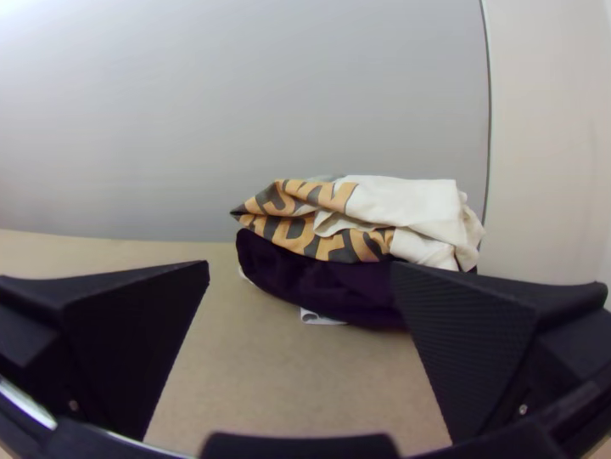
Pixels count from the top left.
Please report the distance between the lens and the point at (449, 299). Measure in centimeters. Tell me briefly. Answer: 7.0 cm from the camera.
Any idea how far the point at (288, 126) is from the point at (449, 299)? Measure in centimeters. Tell me briefly. Answer: Just about 60.6 cm.
Estimate the distance that separates the point at (365, 39) and the point at (199, 218). Measure in centimeters. Answer in a sentence. Answer: That's roughly 58.1 cm.
Work out whether the point at (191, 334) or the point at (199, 218) is the more distant one. Answer in a sentence. Answer: The point at (199, 218) is farther.
How distant is the point at (191, 334) from the point at (385, 168)? Measure in centimeters. Tell me briefly. Answer: Roughly 55.2 cm in a straight line.
How far away from the viewer does the point at (288, 126) sit? Measure in centimeters. Tell me briefly. Answer: 61.8 cm or so.
Give me the depth of the point at (365, 39). Measure in centimeters. Tell me briefly. Answer: Depth: 56.1 cm.
What's the camera's distance to the point at (385, 168)? Measure in centimeters. Tell me briefly. Answer: Looks like 66.4 cm.
